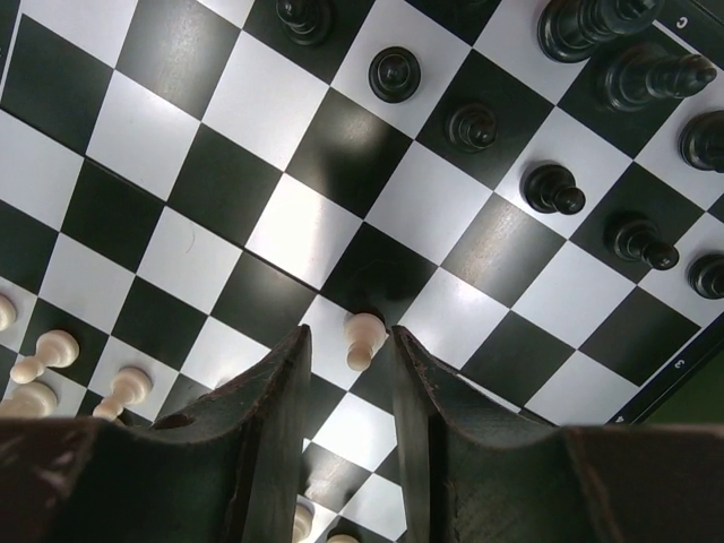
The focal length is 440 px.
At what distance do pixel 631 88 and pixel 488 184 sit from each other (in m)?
0.047

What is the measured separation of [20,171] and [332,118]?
0.115 meters

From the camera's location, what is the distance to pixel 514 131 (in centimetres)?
14.0

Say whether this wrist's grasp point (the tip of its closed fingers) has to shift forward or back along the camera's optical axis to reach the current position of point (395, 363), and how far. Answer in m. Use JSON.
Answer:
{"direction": "back", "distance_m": 0.021}

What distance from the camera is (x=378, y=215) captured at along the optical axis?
15.3 cm

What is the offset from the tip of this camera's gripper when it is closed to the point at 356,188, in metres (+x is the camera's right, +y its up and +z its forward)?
(0.002, 0.050, 0.001)

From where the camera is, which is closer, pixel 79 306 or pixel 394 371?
pixel 394 371

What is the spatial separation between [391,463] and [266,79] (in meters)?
0.160

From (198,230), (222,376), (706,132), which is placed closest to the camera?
(706,132)

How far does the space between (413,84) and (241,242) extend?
0.080m

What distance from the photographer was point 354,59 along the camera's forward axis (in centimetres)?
13.6

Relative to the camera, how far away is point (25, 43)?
141mm

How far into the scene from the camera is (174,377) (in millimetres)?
185

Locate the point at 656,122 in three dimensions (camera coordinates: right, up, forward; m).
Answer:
(0.092, 0.047, 0.136)

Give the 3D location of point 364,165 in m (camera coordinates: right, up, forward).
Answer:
(0.001, 0.036, 0.147)

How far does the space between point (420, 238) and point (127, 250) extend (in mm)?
109

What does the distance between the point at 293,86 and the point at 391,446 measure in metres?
0.147

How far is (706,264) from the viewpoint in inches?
5.82

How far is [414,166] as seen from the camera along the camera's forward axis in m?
0.146

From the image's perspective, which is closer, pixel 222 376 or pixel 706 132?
pixel 706 132

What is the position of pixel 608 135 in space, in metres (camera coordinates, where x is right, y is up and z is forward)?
(0.078, 0.044, 0.138)

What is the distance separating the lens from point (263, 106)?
0.143m

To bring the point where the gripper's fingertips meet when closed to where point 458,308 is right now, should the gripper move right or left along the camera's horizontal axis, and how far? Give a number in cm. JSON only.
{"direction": "right", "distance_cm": 3.9}

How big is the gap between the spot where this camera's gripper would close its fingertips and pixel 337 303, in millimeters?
21

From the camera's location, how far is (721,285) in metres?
0.144

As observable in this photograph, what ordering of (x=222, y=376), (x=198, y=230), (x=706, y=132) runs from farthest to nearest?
1. (x=222, y=376)
2. (x=198, y=230)
3. (x=706, y=132)

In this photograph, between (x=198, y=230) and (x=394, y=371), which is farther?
(x=198, y=230)
